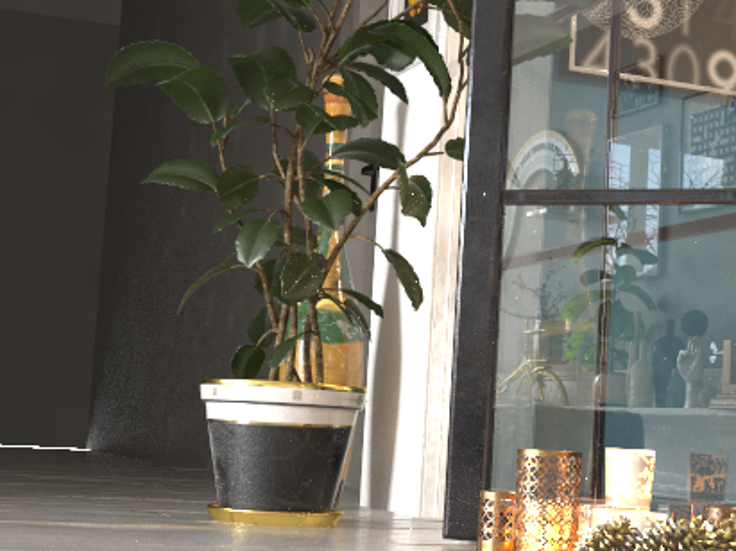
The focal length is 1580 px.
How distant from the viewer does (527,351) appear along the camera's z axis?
295 cm

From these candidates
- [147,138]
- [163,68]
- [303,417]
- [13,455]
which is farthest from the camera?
[147,138]

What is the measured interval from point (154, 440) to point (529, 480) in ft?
17.8

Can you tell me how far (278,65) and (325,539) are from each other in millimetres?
1077

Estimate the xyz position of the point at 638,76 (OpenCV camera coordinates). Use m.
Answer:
(0.50, -0.37, 2.92)

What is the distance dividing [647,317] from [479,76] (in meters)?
0.58

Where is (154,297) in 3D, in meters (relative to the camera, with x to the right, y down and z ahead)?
(-1.09, 0.11, 8.21)

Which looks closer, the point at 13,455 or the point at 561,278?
the point at 561,278

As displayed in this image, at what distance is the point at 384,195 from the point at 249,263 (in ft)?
3.70

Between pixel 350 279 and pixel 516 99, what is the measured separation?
3.86ft

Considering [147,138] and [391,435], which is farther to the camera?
[147,138]

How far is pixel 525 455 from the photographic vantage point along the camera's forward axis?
2.73 meters

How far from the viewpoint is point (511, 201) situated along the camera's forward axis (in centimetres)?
299

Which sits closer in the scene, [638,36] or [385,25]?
[638,36]

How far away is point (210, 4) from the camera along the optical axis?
7638 millimetres

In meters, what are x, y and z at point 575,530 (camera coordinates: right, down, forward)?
(0.38, 0.46, 2.86)

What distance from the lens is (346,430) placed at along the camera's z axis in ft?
11.0

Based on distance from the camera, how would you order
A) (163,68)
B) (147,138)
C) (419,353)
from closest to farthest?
(163,68), (419,353), (147,138)

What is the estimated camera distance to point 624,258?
2.90m

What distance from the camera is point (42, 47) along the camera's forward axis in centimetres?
975

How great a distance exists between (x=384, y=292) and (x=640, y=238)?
58.4 inches

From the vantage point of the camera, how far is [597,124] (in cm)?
295

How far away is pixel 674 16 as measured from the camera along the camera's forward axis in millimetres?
2907
